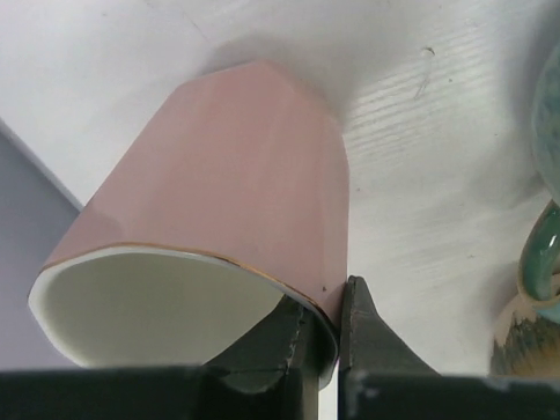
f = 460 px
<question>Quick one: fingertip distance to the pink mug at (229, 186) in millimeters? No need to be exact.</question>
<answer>51 mm</answer>
